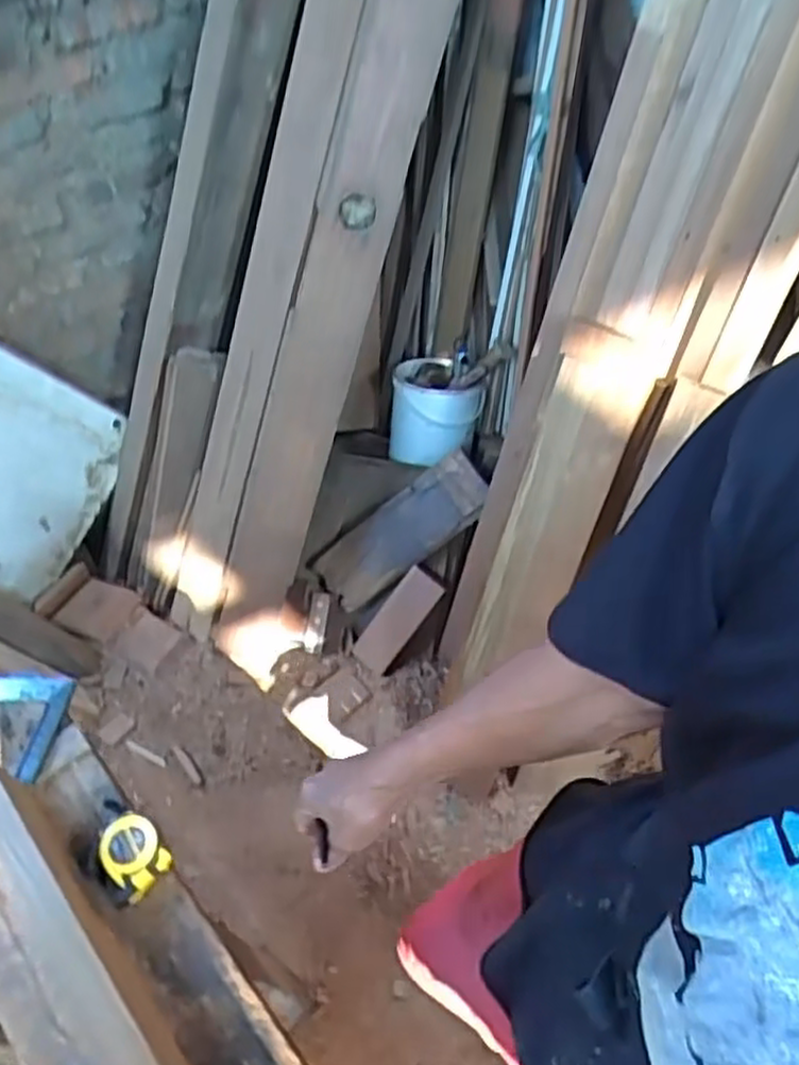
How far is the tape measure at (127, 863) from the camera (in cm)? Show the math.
Edge pixels: (105, 826), (152, 888)
Physical size ≈ 7.7 cm
Size in pixels = √((152 − 105)² + (888 − 826)²) = 78 px
Focal length ≈ 800 px
Depth = focal length × physical size ÷ size in pixels = 800 × 7.7 ÷ 78 = 79.0 cm
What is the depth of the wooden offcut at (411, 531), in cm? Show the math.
Edge pixels: (329, 592), (478, 474)
Physical size ≈ 37.3 cm
Size in pixels = √((478 − 329)² + (592 − 474)²) = 190 px
Depth = focal length × physical size ÷ size in pixels = 800 × 37.3 ÷ 190 = 157.1 cm
